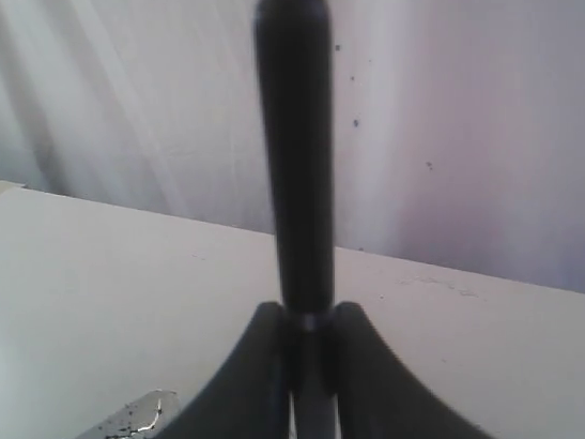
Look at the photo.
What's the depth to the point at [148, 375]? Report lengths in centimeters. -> About 63.3 centimeters
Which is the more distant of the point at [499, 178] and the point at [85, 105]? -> The point at [85, 105]
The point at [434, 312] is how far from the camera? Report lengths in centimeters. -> About 60.2 centimeters
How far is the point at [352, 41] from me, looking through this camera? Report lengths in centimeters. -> About 65.4 centimeters
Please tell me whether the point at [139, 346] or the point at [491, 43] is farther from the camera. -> The point at [139, 346]
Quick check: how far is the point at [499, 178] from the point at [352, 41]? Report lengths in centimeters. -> About 24.8 centimeters
